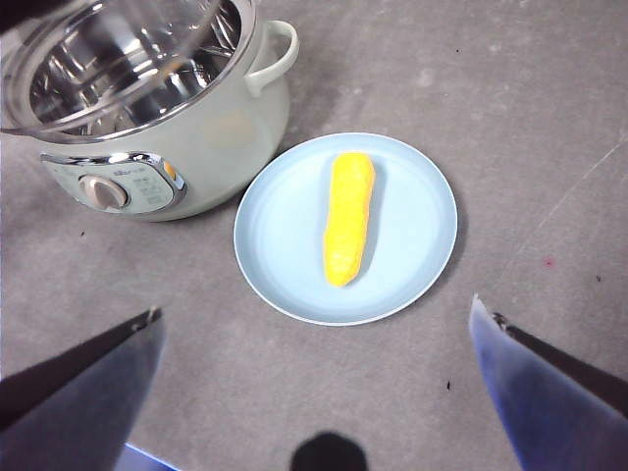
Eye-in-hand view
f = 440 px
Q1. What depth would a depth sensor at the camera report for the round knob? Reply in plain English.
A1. Looks like 36.9 cm.

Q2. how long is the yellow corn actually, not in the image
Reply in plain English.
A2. About 12.5 cm, I think.

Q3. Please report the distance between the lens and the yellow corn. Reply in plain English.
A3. It's 39.5 cm away.

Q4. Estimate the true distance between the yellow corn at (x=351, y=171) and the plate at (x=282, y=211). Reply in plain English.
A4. Estimated: 8.1 cm.

